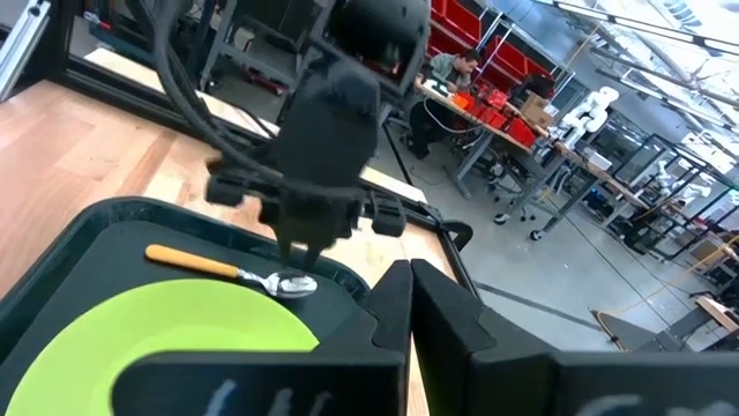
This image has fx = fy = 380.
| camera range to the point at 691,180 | 4461 mm |
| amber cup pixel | not visible |
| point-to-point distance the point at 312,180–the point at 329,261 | 274 mm |
